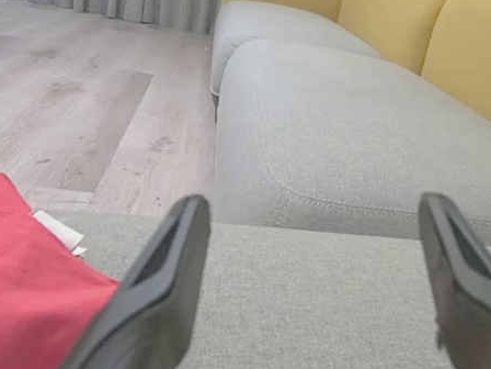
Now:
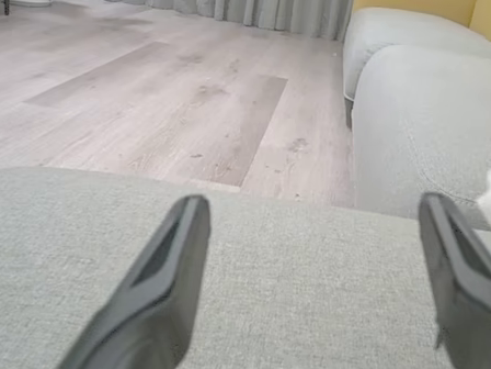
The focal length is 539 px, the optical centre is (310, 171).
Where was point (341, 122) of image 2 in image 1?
[209, 119]
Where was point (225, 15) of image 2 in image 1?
[85, 7]
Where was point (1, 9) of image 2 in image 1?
out of view
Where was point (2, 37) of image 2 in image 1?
out of view
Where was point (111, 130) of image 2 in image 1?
out of view
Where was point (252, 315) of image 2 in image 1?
hidden
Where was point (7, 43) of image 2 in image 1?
out of view
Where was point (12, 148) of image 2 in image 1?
out of view
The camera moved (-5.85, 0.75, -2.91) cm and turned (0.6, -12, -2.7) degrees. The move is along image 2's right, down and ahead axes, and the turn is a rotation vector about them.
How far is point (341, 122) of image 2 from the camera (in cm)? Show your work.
In image 1: (209, 119)
Lens distortion: small
Without the rotation = (209, 119) rotated by (-0.6, 12, 2.7) degrees = (325, 124)
Disparity in x = 325 - 341 = -16 px
Pixels from centre = 325 - 310 = 15 px
Depth = (focal length * move right - pixels from centre * move ahead) / disparity = (539 * (-5.85) - 15 * (-2.91)) / (-16) = (-3153.15 - (-43.65)) / (-16) = -3109.5 / (-16) = 194.3 cm
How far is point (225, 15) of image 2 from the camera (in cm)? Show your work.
In image 1: (85, 7)
Lens distortion: small
Without the rotation = (85, 7) rotated by (-0.6, 12, 2.7) degrees = (216, 16)
Disparity in x = 216 - 225 = -9 px, too small to triangulate
Depth: about 357.8 cm
